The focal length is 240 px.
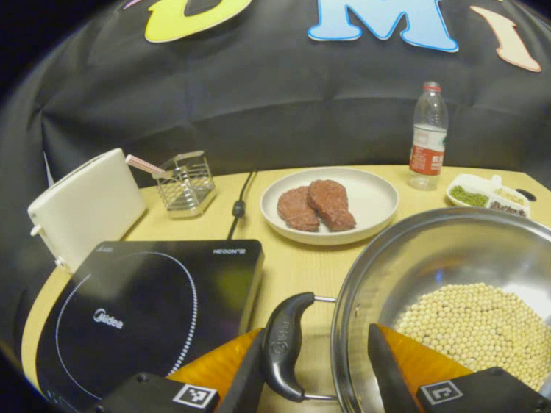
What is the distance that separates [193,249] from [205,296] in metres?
0.073

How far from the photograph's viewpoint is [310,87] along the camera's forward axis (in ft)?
1.474

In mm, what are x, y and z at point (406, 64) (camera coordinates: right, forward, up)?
(263, 368, 373)

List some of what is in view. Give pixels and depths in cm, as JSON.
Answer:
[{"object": "cooktop", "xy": [152, 309], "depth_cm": 17.2}]

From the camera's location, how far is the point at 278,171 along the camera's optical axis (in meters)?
0.548

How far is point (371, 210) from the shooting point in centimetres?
33.6

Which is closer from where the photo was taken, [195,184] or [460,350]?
[460,350]

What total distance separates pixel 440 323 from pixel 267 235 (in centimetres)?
25.8

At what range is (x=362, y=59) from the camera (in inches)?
15.33

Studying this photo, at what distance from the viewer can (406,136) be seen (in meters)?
0.461

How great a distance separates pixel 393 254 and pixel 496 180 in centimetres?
40.9

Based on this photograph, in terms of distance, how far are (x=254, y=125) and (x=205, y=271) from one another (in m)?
0.413

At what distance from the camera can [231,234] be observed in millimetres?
299

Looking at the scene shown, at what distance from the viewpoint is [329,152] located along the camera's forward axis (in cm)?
52.3

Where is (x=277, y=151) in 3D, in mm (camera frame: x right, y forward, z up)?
(2, 539, 146)

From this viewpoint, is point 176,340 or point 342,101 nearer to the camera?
point 176,340

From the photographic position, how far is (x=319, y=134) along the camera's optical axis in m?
0.505

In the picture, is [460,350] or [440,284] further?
[440,284]
